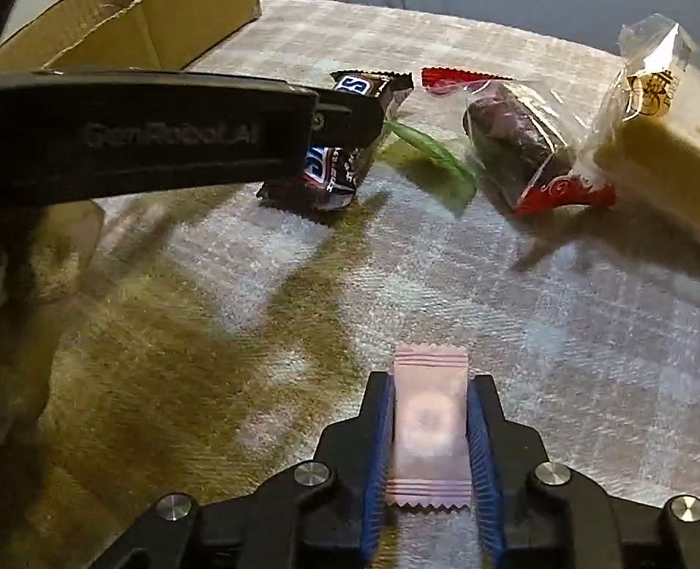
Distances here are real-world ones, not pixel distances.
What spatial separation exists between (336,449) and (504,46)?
0.766 ft

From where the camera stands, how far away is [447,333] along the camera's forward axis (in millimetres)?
135

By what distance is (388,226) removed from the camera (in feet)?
0.53

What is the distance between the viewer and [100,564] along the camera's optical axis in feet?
0.18

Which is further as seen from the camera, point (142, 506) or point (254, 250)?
point (254, 250)

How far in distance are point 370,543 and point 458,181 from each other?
13.6 centimetres

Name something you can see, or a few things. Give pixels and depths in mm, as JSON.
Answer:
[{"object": "small pink sachet", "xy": [429, 431], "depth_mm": 114}, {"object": "plaid tablecloth", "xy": [677, 434], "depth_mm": 103}]

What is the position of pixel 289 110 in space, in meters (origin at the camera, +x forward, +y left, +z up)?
(0.082, 0.013, 0.033)

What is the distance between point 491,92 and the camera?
150mm

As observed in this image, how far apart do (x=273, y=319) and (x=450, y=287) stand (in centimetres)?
5.9

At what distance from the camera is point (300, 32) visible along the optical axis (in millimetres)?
257

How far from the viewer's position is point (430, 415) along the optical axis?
0.382 ft

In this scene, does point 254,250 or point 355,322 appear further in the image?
point 254,250

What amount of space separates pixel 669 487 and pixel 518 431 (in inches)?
2.33

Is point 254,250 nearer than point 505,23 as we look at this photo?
Yes

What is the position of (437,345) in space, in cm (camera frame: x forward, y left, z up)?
(13.3, -2.6, -1.8)

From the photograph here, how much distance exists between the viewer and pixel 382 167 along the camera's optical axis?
17.8 centimetres

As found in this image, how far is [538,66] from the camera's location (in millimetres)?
207
